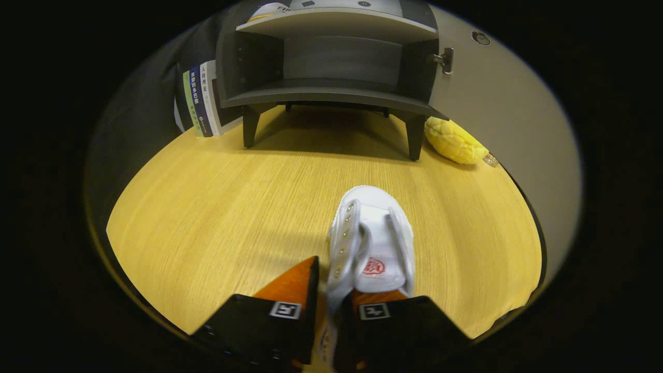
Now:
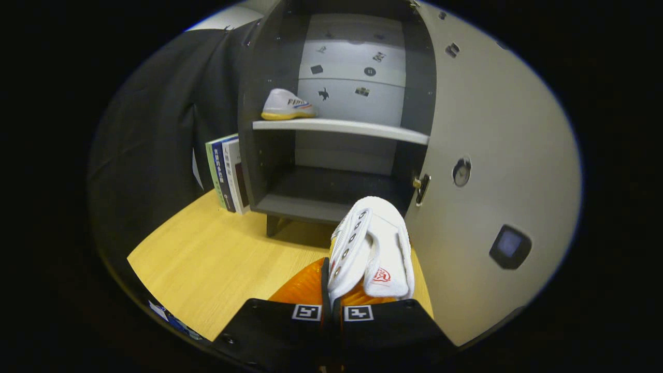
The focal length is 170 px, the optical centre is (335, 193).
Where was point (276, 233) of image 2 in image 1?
[256, 144]
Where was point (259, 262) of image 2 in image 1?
[230, 177]
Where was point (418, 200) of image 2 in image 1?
[447, 70]
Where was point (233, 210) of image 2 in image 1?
[210, 134]
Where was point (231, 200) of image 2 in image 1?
[207, 123]
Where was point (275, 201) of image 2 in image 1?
[253, 93]
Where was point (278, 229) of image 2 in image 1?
[259, 140]
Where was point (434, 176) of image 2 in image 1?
[456, 46]
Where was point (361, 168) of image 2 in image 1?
[362, 75]
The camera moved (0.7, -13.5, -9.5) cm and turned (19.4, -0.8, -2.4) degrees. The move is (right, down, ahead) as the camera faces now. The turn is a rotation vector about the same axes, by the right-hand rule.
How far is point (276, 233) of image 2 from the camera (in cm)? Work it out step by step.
In image 1: (256, 144)
Lens distortion: too large to triangulate
Depth by eye ~ 41.3 cm
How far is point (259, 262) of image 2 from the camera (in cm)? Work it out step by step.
In image 1: (230, 177)
Lens distortion: too large to triangulate
Depth by eye ~ 32.6 cm
